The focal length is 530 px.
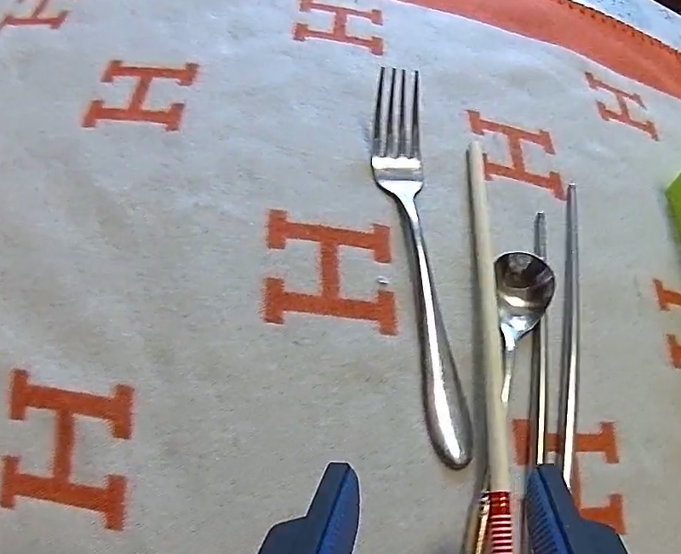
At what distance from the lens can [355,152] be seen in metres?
0.215

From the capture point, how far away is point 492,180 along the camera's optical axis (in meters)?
0.223

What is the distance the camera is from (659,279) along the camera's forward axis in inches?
8.55

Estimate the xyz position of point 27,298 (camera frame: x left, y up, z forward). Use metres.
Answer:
(0.112, -0.004, 0.163)

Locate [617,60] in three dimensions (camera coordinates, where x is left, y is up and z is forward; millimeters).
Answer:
(-182, 158, 305)

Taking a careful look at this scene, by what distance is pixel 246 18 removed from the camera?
0.248 meters

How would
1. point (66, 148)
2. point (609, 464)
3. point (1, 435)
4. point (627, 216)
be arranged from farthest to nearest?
1. point (627, 216)
2. point (66, 148)
3. point (609, 464)
4. point (1, 435)

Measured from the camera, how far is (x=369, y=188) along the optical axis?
208 mm

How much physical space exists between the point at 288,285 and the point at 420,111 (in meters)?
0.111

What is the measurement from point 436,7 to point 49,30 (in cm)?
21.9

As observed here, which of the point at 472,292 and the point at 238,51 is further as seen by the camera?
the point at 238,51

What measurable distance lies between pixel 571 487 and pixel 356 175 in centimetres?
14.6

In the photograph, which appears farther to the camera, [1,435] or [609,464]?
[609,464]

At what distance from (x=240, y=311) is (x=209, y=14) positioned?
0.169 m

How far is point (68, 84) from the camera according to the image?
0.689 feet

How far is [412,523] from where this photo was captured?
0.492ft

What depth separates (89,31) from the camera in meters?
0.229

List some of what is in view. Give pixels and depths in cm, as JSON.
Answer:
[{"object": "pale chopstick", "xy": [492, 367], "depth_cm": 17.2}, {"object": "small spoon", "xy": [522, 291], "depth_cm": 18.9}, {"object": "fuzzy H-patterned cloth", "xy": [99, 248], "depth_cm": 17.6}, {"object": "steel fork", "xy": [418, 274], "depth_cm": 19.1}]
